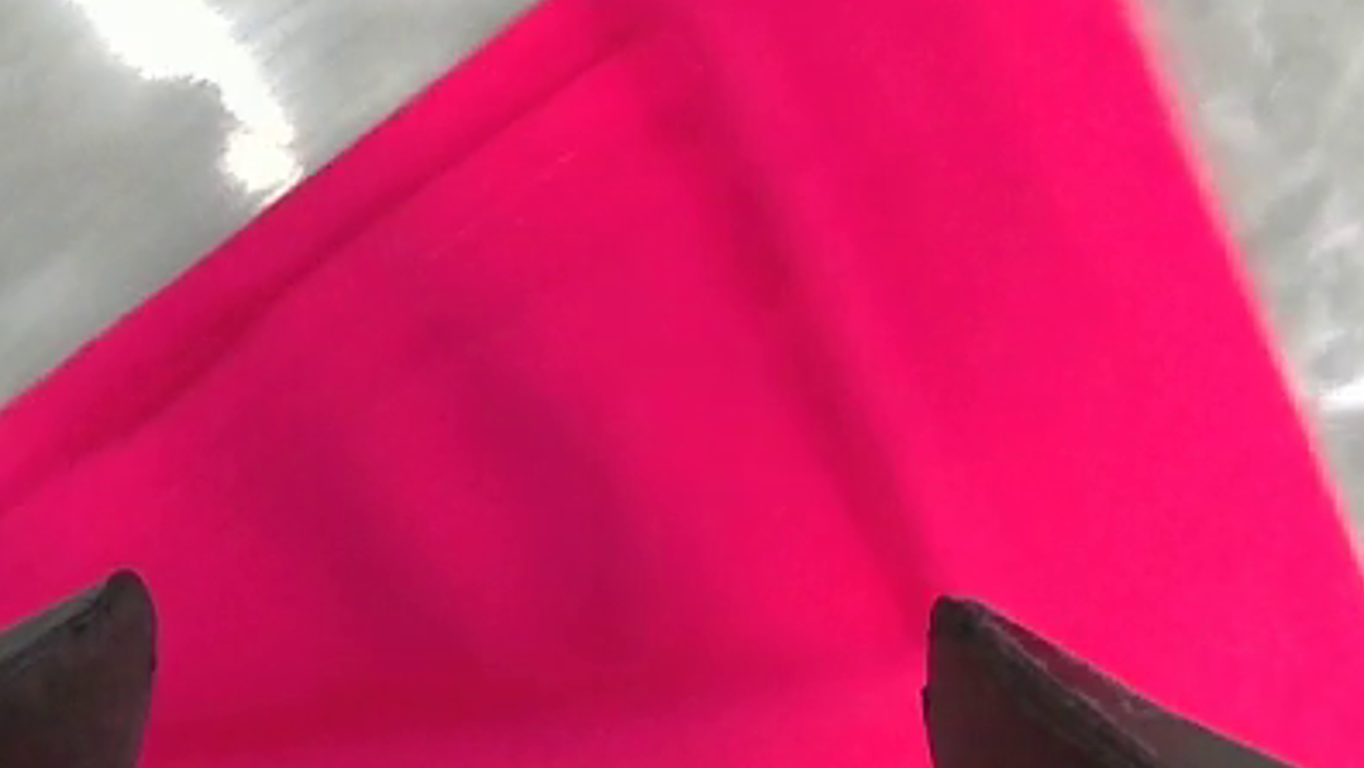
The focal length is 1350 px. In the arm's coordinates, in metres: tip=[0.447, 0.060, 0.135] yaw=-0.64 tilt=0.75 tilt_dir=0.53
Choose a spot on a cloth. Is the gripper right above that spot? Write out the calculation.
Cloth: pixel (787, 297)
Going straight down, the gripper lands at: (351, 429)
Gap right in the picture ~ 0.092 m
Gap up in the picture ~ 0.024 m
Picture right, in the arm's axes = (cos(yaw), sin(yaw)) = (cos(-0.64), sin(-0.64)) = (0.802, -0.597)
Picture up, in the arm's axes = (-sin(yaw), cos(yaw)) = (0.597, 0.802)
Move = gap right * picture right + gap up * picture up = 0.092 * (0.802, -0.597) + 0.024 * (0.597, 0.802) = (0.088, -0.036) m
Goal = tip + move = (0.447, 0.060) + (0.088, -0.036) = (0.535, 0.024) m
Distance to move = sqrt(0.088**2 + (-0.036)**2) = 0.095 m
Lined up (within 0.02 m)? 0.095 >= 0.02, so no
